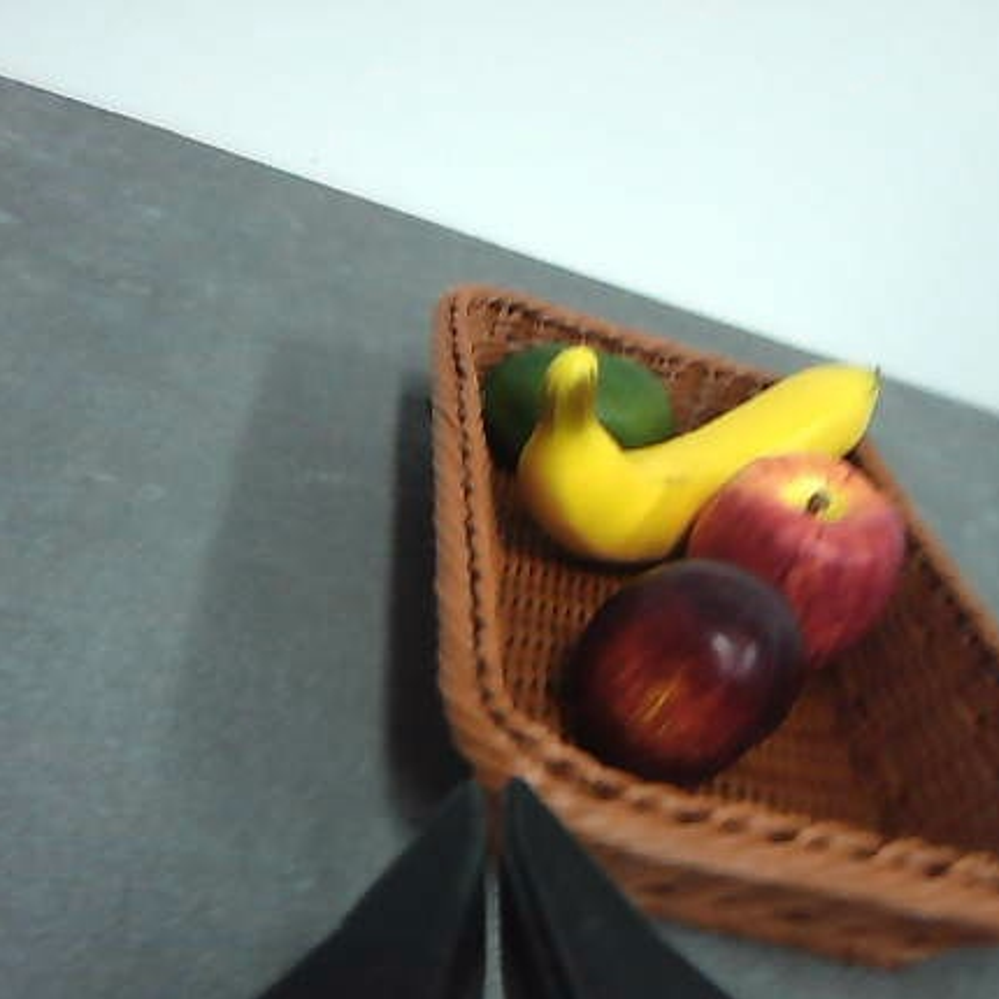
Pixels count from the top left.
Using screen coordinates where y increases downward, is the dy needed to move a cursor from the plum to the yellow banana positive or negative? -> negative
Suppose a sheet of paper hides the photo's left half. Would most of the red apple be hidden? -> no
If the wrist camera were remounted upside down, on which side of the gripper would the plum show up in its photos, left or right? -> left
